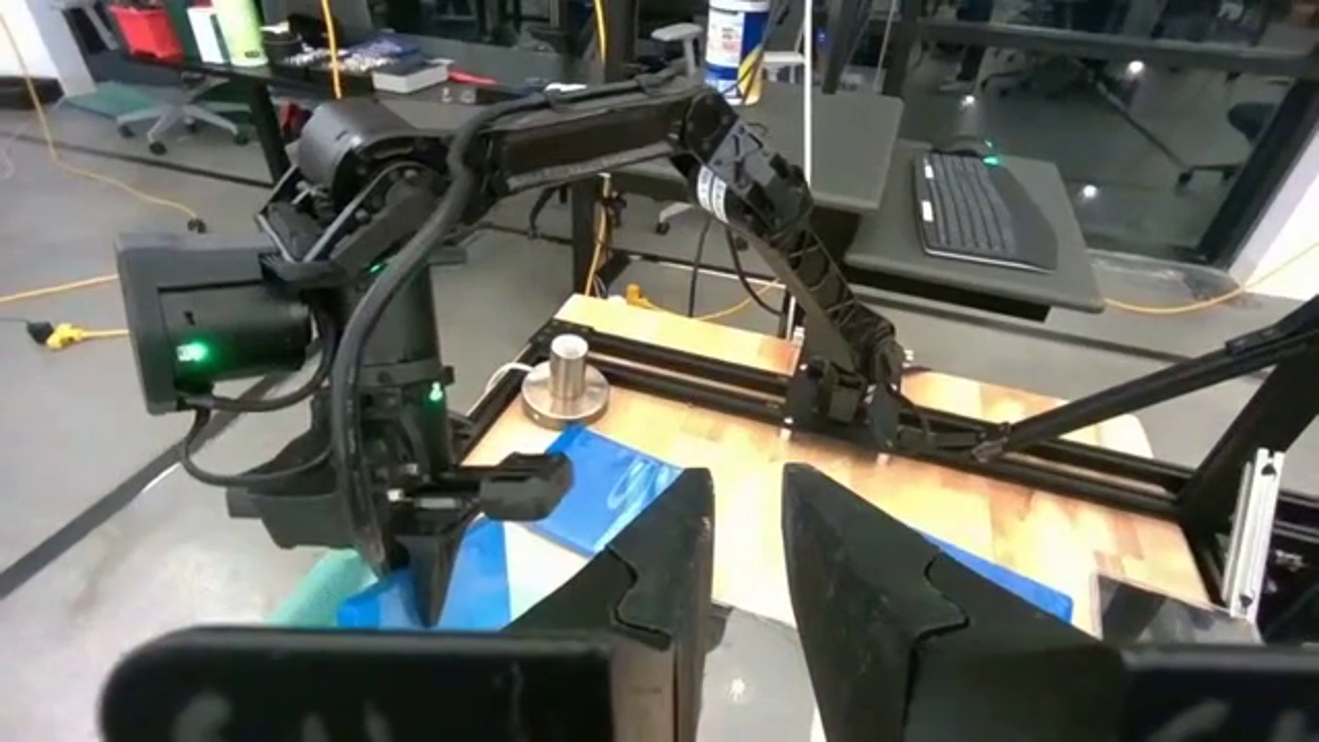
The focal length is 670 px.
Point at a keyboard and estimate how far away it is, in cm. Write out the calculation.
Location: (982, 219)
Opposite edges: (916, 201), (1045, 219)
Size in pixels = √((1045 − 916)² + (219 − 201)²) = 130 px
True size ≈ 21.4 cm
Depth = focal length × true size ÷ size in pixels = 670 × 21.4 ÷ 130 = 110.3 cm
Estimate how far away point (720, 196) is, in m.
0.444
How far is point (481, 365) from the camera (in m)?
2.246
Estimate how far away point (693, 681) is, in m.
0.076
